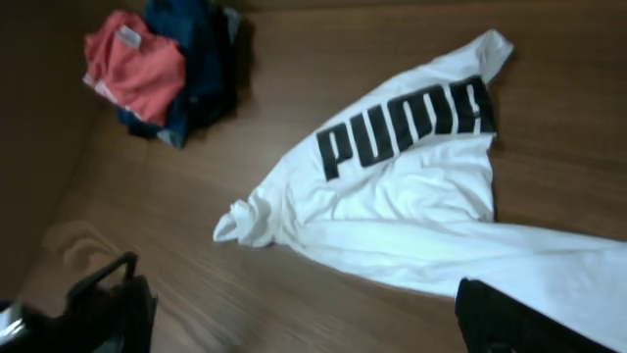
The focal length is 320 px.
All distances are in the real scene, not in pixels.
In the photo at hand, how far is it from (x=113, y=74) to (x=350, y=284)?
0.529 m

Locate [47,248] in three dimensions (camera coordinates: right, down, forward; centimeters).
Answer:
(-62.1, 17.2, 74.2)

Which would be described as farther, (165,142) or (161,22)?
(165,142)

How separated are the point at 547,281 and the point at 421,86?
28.0 cm

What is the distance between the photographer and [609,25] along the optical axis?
1.302 ft

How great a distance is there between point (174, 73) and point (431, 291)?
1.734ft

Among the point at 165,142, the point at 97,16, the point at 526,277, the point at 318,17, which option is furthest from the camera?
the point at 97,16

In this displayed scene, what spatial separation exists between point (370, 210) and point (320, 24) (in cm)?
36.5

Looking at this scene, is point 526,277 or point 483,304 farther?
point 526,277

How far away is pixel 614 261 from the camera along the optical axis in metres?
0.333

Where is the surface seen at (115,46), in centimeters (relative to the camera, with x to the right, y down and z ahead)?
(-33.5, -22.1, 53.9)

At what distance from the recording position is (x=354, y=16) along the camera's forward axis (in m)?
0.564

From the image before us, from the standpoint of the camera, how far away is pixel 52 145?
0.742 m

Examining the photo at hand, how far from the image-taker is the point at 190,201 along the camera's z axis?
59.9 cm

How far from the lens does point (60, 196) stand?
77.6cm

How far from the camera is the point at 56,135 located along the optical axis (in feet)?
2.442

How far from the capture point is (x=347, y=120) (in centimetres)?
48.6

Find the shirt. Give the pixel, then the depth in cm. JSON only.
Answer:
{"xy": [411, 196], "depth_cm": 43.6}
